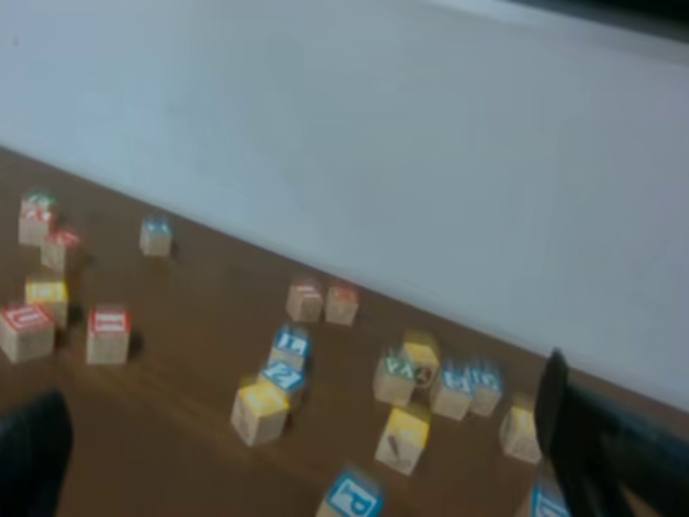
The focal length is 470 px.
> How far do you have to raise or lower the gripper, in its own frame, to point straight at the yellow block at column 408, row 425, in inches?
down by 7.6 inches
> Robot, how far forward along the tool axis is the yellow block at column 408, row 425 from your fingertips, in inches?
approximately 7.8 inches
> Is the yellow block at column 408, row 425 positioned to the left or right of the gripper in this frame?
right
